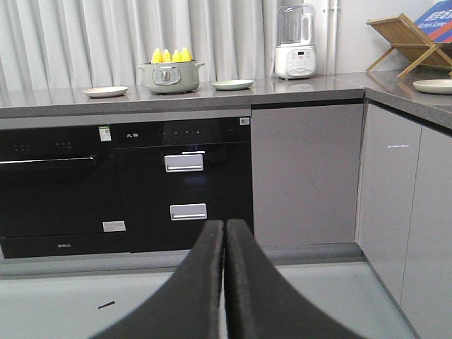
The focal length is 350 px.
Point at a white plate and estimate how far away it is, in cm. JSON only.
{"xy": [228, 85], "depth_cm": 155.2}
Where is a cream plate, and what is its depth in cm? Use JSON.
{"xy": [438, 86], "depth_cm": 113.5}
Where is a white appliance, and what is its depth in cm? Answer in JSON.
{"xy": [295, 53], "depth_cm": 177.4}
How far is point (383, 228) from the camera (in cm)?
132.4
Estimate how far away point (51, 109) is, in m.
1.45
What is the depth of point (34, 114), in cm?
145.8
